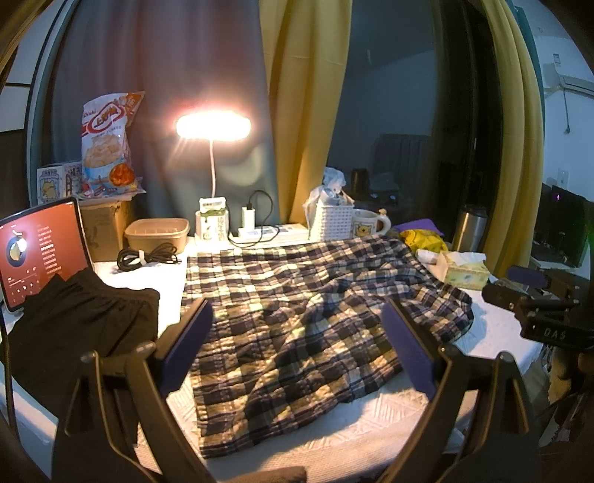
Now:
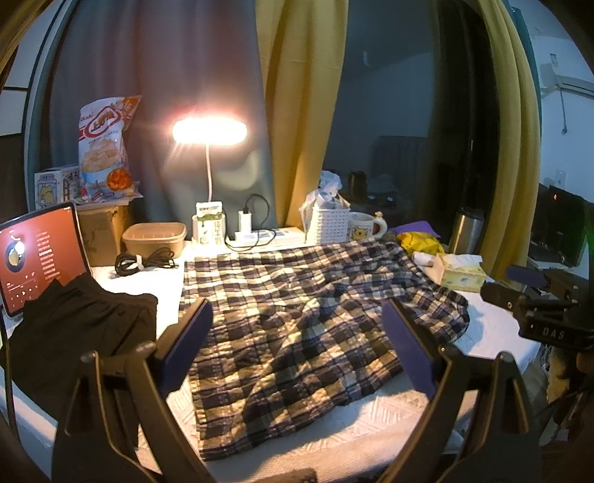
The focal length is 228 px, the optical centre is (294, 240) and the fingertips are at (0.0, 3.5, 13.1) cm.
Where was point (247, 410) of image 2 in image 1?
[249, 407]
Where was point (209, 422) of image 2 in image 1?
[210, 418]
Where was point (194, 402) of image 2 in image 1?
[195, 398]
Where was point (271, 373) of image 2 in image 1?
[274, 369]
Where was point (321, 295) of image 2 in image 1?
[325, 291]
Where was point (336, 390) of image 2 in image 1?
[340, 387]
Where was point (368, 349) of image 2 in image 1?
[372, 346]
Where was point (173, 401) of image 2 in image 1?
[173, 399]
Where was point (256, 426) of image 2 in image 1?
[258, 423]
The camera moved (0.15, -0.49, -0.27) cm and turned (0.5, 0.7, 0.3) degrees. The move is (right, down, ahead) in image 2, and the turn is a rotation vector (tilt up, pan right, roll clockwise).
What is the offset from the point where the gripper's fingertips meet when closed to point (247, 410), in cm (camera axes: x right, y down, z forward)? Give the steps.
Match in image 1: (249, 407)
Lens distortion: too large to triangulate
Estimated depth: about 17.1 cm
Right of the camera: about -4.6 cm
Down from the camera: about 16.5 cm
Offset = (right, down, depth) - fingertips = (-4.6, 16.5, 17.1) - (0.0, 3.5, 13.1) = (-4.6, 13.0, 4.0) cm
Is that point where the fingertips would close? no
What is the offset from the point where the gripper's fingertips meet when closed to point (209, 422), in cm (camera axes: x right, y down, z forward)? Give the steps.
Match in image 1: (210, 418)
Lens distortion: too large to triangulate
Estimated depth: about 16.5 cm
Right of the camera: about -8.7 cm
Down from the camera: about 18.6 cm
Offset = (right, down, depth) - fingertips = (-8.7, 18.6, 16.5) - (0.0, 3.5, 13.1) = (-8.7, 15.1, 3.4) cm
Is that point where the fingertips would close? no
